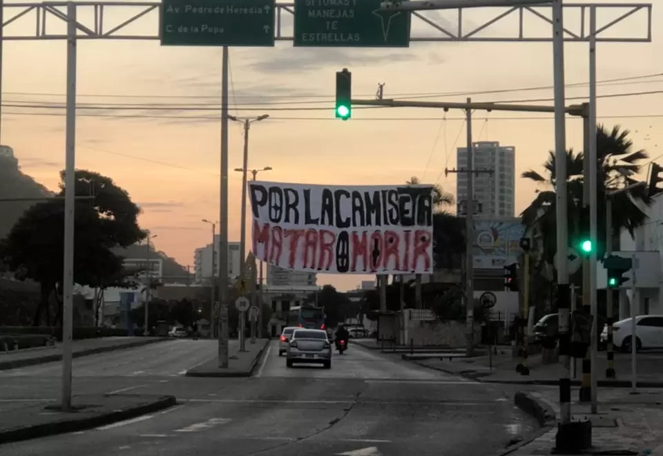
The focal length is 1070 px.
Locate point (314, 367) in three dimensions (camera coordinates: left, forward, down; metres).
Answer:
(0.70, 43.84, 5.75)

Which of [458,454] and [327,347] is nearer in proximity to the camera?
[458,454]

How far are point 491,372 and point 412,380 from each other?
4.17 meters

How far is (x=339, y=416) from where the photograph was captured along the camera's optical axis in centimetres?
2136

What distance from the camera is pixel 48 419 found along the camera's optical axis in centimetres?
1786

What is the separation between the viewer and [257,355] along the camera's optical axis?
52.2m

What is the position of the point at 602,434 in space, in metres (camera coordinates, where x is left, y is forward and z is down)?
(-4.24, 16.69, 3.23)

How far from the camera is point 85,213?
257ft

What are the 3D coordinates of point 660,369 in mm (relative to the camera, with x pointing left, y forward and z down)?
(-11428, 37062, 4905)

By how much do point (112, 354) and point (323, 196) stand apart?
84.5ft

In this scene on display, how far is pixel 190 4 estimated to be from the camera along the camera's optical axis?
72.8ft

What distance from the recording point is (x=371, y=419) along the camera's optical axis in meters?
20.7

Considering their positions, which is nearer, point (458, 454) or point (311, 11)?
point (458, 454)

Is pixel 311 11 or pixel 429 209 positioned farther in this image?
pixel 429 209

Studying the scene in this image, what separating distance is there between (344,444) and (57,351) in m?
40.7

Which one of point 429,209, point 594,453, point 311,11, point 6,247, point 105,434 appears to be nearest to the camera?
point 594,453

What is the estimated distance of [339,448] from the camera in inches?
615

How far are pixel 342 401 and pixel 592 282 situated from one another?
24.8 feet

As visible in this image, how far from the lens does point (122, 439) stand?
1652 cm

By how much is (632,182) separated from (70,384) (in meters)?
31.6

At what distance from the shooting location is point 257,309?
6506 cm

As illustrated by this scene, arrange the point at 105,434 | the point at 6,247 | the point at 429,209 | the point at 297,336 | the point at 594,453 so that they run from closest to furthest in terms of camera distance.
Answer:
the point at 594,453
the point at 105,434
the point at 429,209
the point at 297,336
the point at 6,247

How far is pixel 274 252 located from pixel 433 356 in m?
21.9
